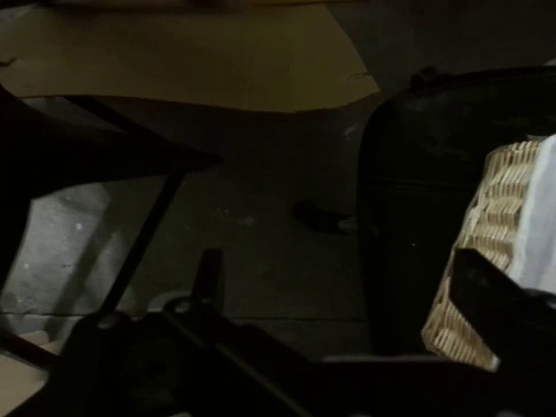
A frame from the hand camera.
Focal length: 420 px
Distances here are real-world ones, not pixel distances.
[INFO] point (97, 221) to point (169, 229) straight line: 158 mm
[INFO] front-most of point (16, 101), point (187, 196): Point (16, 101)
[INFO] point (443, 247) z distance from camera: 540 mm
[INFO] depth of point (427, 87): 519 mm
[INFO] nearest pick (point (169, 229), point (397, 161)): Point (397, 161)
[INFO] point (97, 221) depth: 899 mm
